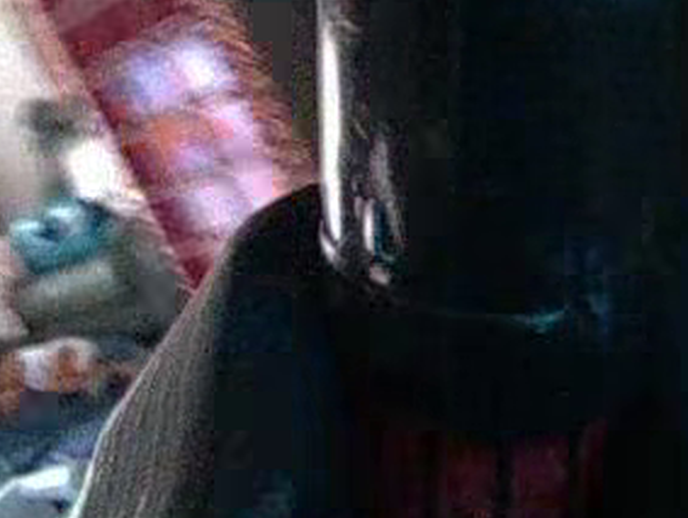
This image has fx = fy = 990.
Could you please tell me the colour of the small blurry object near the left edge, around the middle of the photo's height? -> Teal
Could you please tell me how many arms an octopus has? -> Eight
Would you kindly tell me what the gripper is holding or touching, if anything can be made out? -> It can't be clearly made out
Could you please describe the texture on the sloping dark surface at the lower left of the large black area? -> It has fine, closely spaced ridges or lines running along it.
If I drew a straight line from the spot located at 482,302 to the surface at 470,516, how long would it be (millimeters)? Leave out the unit. -> 17
